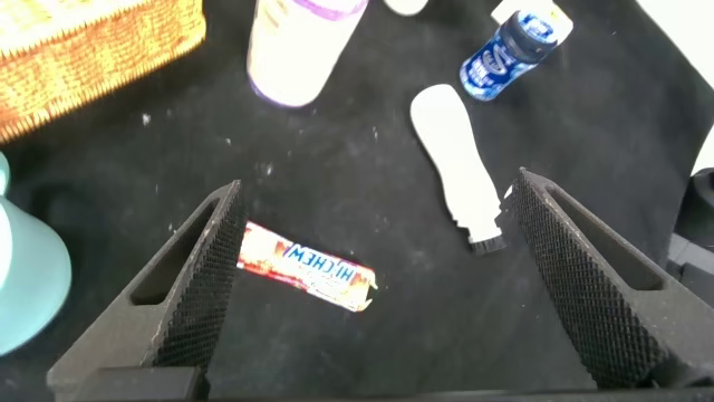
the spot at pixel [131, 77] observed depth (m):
0.252
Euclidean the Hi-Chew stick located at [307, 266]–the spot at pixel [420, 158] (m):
0.148
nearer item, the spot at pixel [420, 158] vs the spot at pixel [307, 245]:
spot at pixel [307, 245]
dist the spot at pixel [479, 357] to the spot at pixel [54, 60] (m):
0.344
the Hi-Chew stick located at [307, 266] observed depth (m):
0.237
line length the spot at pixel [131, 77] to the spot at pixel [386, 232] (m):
0.218
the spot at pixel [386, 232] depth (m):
0.288
